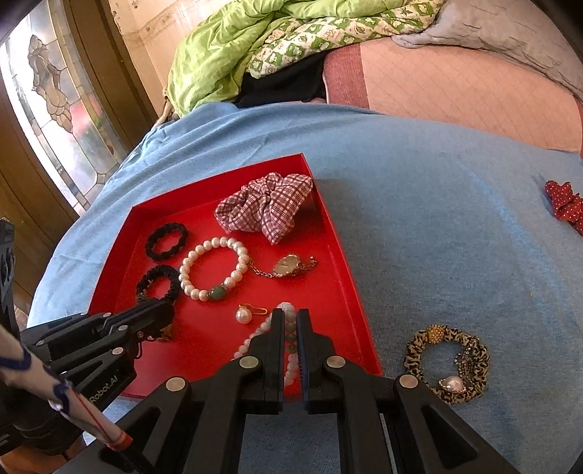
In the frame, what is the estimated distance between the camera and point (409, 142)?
1.025ft

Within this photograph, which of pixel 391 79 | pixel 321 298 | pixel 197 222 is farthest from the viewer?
pixel 391 79

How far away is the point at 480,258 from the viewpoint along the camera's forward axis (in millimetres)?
157

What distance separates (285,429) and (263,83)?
670 millimetres

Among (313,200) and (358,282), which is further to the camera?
(313,200)

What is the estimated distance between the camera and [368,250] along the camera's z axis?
193mm

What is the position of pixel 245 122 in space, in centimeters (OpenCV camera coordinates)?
(-9.3, -23.9, 44.0)

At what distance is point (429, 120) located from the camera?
37.5 centimetres

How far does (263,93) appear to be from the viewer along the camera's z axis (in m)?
0.533

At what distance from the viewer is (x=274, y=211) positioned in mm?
198

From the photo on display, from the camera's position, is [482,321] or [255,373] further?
[482,321]

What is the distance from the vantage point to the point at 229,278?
185 mm

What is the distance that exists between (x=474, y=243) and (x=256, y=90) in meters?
0.602

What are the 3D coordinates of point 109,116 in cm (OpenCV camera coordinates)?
(-78.4, -54.6, 69.2)

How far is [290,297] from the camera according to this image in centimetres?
17.4

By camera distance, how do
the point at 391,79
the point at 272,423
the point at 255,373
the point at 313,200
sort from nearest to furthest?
the point at 255,373
the point at 272,423
the point at 313,200
the point at 391,79

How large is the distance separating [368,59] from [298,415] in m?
0.594

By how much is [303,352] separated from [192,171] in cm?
36.2

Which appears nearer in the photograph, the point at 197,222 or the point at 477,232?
the point at 477,232

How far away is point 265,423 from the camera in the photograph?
111 mm

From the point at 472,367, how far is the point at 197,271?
23.9 cm

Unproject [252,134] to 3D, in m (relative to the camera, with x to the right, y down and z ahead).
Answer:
(-0.073, -0.198, 0.418)

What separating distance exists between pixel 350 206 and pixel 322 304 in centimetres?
11.3
